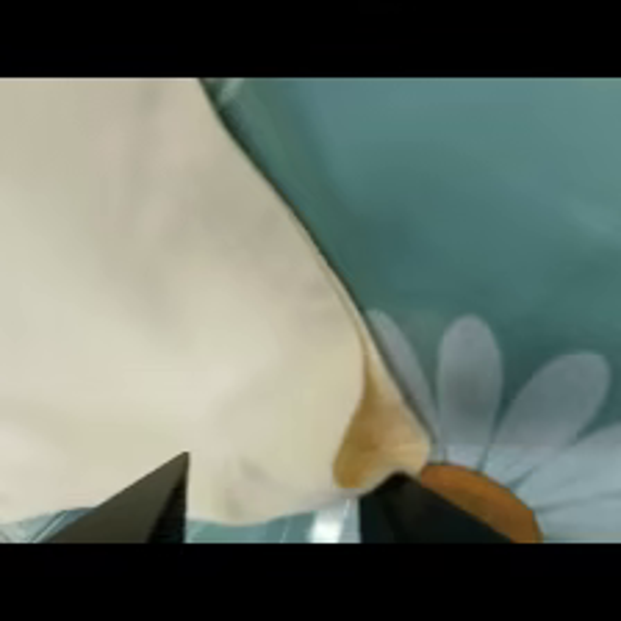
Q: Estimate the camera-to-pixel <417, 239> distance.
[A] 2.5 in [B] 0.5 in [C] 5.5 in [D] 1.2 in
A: C
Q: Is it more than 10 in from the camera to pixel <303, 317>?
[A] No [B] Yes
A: A
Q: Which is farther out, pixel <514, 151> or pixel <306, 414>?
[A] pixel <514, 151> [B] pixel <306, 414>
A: B
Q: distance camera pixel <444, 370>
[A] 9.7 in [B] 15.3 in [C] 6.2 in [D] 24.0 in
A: C
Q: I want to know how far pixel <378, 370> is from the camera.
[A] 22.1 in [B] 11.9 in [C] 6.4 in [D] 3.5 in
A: C
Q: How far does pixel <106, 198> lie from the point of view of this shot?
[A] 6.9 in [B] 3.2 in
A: A
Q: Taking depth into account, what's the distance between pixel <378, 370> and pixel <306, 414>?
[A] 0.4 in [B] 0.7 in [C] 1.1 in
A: C
